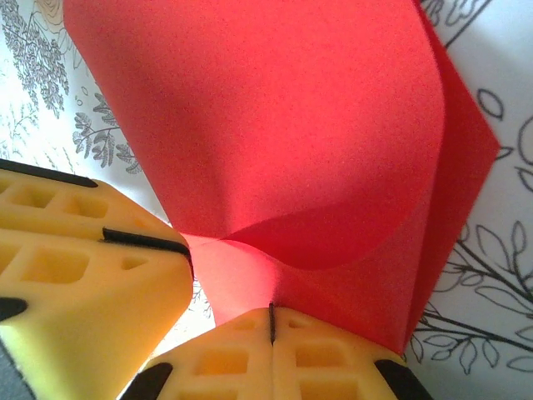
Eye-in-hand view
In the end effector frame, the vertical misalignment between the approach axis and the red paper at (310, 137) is six centimetres up.
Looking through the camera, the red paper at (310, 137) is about seven centimetres away.
